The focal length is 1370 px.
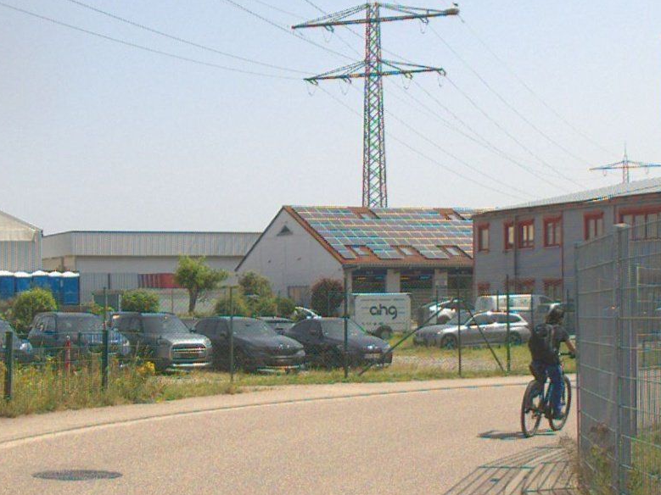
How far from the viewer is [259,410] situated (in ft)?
68.3

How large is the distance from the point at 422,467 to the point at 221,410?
6709 millimetres

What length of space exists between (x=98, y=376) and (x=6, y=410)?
3.38 metres

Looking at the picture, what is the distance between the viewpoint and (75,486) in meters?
11.9

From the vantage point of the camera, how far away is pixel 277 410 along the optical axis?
20831 millimetres

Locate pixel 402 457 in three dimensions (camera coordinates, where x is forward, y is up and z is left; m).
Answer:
(15.02, -2.19, -0.78)

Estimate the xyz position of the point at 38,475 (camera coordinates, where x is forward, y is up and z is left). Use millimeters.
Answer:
(12760, -2069, 2768)

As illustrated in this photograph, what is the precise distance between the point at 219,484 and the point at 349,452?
326 centimetres

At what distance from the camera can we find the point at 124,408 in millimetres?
19945

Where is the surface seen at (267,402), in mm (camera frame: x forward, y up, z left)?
(22120, -2386, 1017)

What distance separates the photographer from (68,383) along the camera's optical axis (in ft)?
65.8

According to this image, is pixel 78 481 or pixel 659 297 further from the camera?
pixel 78 481

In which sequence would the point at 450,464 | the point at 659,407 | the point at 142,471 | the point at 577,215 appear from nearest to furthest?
the point at 659,407 < the point at 142,471 < the point at 450,464 < the point at 577,215

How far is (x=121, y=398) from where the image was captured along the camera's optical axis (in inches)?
816

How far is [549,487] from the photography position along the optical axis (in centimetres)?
1245

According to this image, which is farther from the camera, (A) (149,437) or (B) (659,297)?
(A) (149,437)

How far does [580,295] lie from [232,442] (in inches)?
207

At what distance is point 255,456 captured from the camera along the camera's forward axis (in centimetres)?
1472

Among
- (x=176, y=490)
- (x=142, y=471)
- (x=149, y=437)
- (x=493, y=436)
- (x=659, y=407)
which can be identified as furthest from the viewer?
(x=493, y=436)

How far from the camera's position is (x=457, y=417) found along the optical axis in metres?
20.3

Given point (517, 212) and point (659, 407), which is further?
point (517, 212)

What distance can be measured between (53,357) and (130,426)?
4.24 m

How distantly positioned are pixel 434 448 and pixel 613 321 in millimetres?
5765
